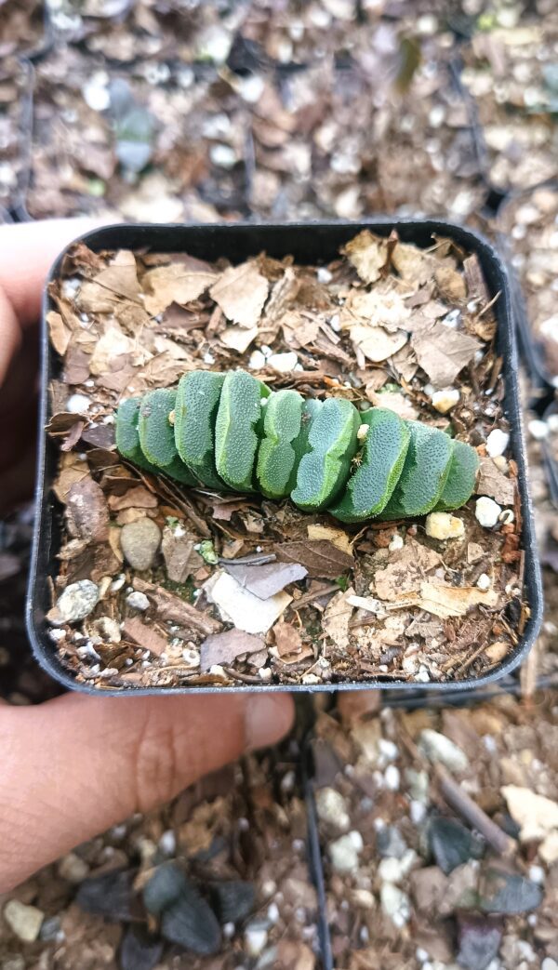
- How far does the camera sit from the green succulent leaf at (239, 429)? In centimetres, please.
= 13.3
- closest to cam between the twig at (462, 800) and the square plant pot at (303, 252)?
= square plant pot
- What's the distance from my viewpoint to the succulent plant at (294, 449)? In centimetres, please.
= 13.7
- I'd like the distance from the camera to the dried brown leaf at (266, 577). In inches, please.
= 5.6
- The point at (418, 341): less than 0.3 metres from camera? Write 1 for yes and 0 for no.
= 1
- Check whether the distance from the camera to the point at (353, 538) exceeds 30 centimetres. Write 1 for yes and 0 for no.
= 0
